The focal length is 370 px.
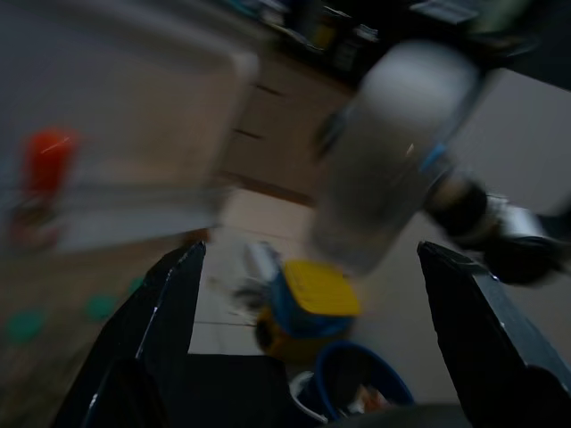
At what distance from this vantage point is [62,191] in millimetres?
287

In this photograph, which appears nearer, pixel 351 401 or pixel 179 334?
pixel 179 334

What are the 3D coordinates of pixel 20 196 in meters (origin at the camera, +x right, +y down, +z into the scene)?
(-0.201, -0.012, 0.265)

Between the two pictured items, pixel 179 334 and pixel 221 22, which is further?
pixel 221 22

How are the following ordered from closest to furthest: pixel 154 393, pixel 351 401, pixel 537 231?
pixel 154 393 < pixel 537 231 < pixel 351 401

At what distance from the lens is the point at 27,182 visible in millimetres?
262

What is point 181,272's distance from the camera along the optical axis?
0.09 m

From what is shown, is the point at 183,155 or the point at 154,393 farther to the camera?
the point at 183,155

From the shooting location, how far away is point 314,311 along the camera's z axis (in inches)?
41.35

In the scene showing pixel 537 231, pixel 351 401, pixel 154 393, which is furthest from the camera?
pixel 351 401

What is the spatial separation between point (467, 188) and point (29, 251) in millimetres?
397

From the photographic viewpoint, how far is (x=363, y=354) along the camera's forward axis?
0.99 metres

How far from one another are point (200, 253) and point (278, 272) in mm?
1057

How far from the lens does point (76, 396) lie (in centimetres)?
6.0

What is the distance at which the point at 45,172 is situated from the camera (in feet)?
0.85

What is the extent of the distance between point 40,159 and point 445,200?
0.35m

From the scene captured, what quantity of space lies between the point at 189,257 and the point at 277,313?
105.6 cm

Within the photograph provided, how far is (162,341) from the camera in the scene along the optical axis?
75 mm

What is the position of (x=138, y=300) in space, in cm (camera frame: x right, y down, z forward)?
(-3.3, 1.9, 7.8)

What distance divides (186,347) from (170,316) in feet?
0.05

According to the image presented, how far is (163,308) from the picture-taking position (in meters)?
0.08

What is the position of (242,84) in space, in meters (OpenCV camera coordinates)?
(-0.057, -0.155, 0.428)
